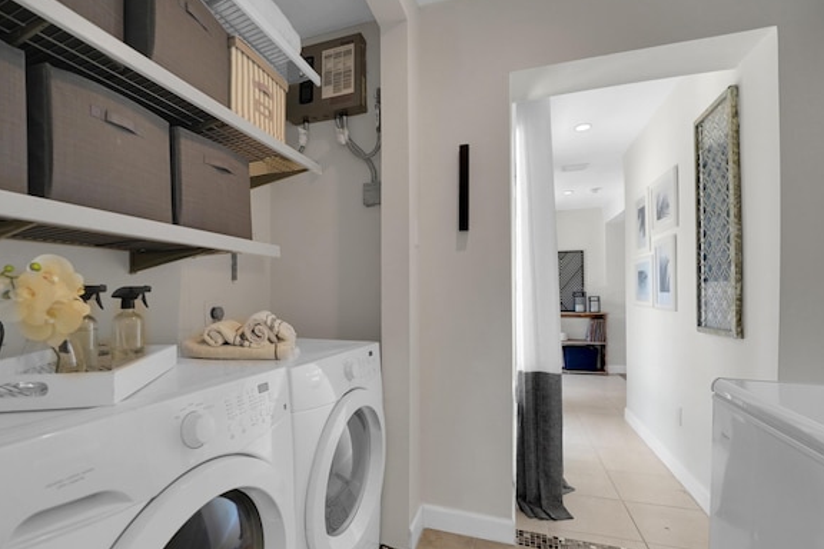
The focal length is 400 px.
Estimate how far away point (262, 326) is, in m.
1.295
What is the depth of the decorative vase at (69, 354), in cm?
79.9
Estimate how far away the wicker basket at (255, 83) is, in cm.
144.3
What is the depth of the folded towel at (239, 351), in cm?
124.0
